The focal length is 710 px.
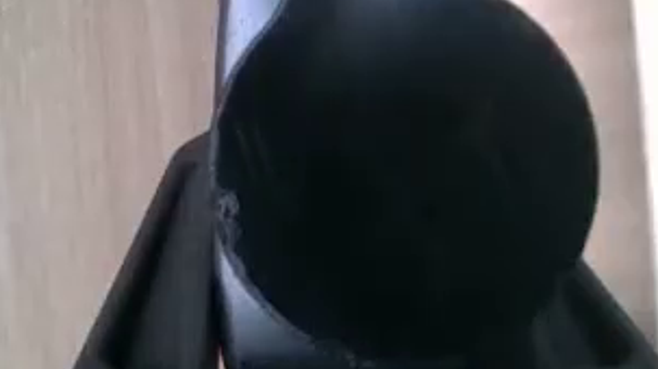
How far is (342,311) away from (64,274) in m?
0.301

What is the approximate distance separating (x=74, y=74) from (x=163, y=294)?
0.289 m

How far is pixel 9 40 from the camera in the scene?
318 millimetres

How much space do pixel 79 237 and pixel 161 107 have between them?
93 millimetres

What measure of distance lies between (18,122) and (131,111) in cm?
7.0

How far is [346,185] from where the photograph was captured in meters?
0.067

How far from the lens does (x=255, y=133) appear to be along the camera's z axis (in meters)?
0.066

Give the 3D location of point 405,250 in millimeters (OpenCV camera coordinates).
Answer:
(7, 6, 67)

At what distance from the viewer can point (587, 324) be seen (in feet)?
0.297

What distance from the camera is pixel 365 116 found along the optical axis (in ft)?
0.219

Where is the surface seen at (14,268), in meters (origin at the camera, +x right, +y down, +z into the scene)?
(-0.145, 0.038, 0.314)

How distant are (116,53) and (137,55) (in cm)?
1.6

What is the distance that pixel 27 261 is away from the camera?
32.0 centimetres

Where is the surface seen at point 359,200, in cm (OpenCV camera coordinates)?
(0.3, 0.2, 6.7)

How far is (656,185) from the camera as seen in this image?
31.8cm

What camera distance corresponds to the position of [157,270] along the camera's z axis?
94 millimetres

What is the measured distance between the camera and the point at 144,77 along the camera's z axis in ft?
1.276
